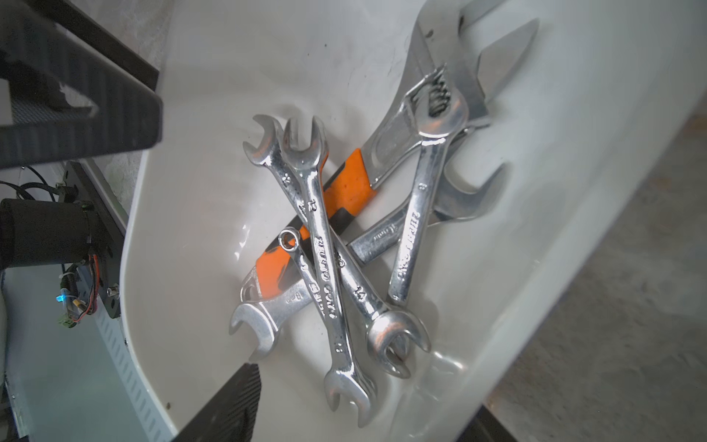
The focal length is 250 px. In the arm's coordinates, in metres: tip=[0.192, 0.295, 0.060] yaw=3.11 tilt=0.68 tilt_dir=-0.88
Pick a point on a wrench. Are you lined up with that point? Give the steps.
Wrench: at (389, 321)
Spot straight below the gripper: (372, 345)
Gap right in the picture ~ 0.008 m
Gap up in the picture ~ 0.011 m
Picture right, in the arm's axes = (cos(yaw), sin(yaw)) = (cos(3.11), sin(3.11)) = (-1.000, 0.032)
Picture up, in the arm's axes = (-sin(yaw), cos(yaw)) = (-0.032, -1.000)
Move = gap right * picture right + gap up * picture up = 0.008 * (-1.000, 0.032) + 0.011 * (-0.032, -1.000) = (-0.008, -0.011) m
New position = tip + move = (0.192, 0.295) + (-0.008, -0.011) = (0.184, 0.284) m
Distance to move = sqrt((-0.008)**2 + (-0.011)**2) = 0.014 m
Lined up (within 0.02 m)? 0.014 < 0.02, so yes
